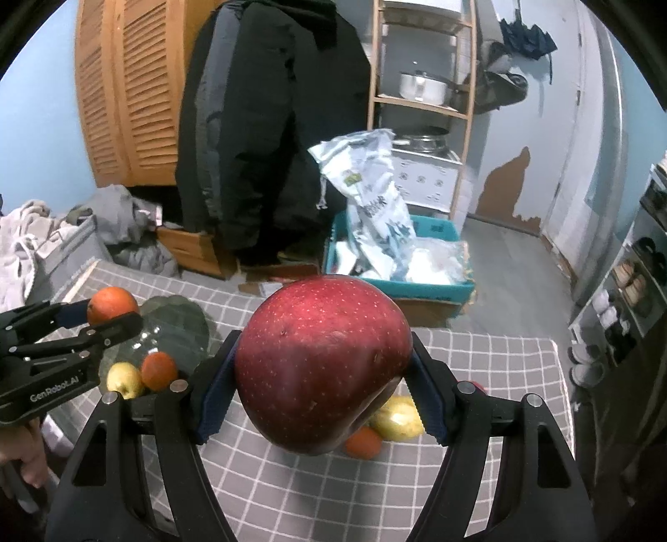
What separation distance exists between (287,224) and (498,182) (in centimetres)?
141.1

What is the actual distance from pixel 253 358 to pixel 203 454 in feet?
0.991

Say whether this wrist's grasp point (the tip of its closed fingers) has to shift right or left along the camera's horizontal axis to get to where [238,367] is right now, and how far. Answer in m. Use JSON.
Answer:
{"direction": "left", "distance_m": 0.031}

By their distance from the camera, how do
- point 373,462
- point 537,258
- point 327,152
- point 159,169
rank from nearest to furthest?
point 373,462
point 327,152
point 159,169
point 537,258

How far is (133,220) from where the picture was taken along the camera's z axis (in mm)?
756

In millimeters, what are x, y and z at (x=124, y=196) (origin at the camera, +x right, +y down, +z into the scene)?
(-760, -283, 744)

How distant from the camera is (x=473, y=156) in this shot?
0.868 meters

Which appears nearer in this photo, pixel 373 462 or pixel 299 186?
pixel 373 462

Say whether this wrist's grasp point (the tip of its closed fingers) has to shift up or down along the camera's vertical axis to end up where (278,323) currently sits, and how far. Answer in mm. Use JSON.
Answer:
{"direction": "up", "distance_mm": 19}

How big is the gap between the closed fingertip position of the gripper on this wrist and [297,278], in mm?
758

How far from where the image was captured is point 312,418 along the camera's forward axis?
67 mm

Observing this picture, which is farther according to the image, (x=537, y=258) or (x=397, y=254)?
(x=537, y=258)

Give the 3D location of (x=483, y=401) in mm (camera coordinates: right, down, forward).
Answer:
(49, 41, 60)

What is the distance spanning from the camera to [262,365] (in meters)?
0.075

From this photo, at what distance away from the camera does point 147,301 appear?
411mm

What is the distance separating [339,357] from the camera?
0.232 ft

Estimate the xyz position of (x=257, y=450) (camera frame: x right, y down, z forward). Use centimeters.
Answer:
(-8.6, 23.8, 27.1)

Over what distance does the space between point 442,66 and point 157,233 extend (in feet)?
4.439

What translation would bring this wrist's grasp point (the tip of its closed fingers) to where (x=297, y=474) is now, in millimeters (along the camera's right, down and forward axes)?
(-34, 227, 124)

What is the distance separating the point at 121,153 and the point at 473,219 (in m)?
1.971

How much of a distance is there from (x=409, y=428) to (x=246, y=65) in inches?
29.20

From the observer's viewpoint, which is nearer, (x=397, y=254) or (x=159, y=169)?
(x=397, y=254)

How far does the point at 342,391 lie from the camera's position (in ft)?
0.224

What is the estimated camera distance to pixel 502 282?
1.048 m

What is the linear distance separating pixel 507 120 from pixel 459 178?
98.9cm

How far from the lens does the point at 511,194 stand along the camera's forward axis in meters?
1.301

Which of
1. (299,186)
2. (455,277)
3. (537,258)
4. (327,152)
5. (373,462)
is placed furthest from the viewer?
(537,258)
